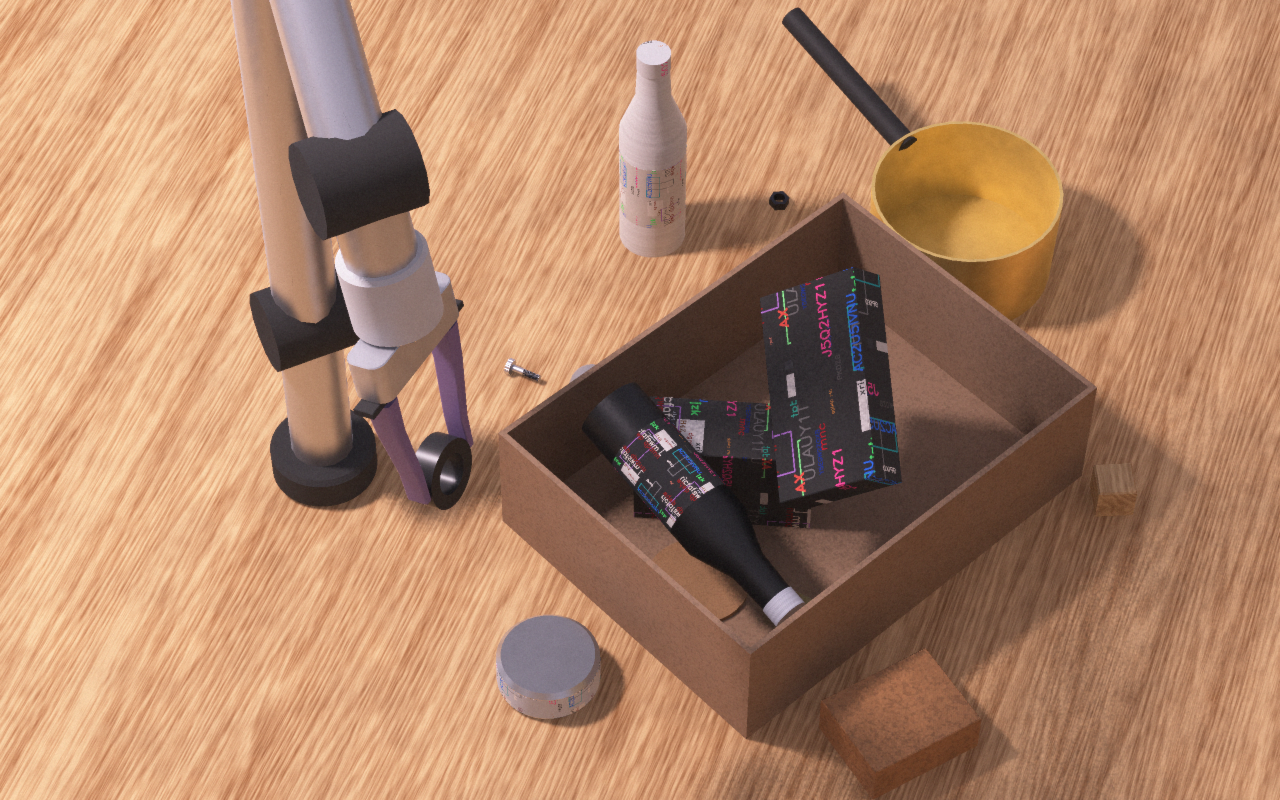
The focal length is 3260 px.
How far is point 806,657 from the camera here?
2.625 meters

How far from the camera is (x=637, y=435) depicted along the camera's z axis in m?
2.646

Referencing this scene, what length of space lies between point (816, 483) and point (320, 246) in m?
0.444

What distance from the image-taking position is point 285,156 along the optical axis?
248.0cm

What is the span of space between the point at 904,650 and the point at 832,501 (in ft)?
0.455

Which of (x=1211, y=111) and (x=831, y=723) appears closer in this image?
(x=831, y=723)

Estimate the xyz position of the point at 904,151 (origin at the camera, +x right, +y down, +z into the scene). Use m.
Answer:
(0.239, -0.224, 2.944)

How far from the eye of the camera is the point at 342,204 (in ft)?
7.093

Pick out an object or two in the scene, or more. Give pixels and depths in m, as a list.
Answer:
- pot (957, 190): 3.008 m
- nut (779, 196): 3.009 m

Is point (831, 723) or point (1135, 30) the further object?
point (1135, 30)

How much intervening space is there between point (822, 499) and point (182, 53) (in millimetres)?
856

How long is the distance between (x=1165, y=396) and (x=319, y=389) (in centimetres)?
74.7

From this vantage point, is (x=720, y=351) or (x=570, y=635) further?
(x=720, y=351)

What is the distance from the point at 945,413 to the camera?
2.849 metres

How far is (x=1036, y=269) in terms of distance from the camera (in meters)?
2.886

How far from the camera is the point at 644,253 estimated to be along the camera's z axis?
9.725 feet

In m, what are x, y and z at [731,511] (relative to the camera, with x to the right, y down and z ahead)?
(0.074, 0.090, 2.626)

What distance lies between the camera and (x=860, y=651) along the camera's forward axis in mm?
2693
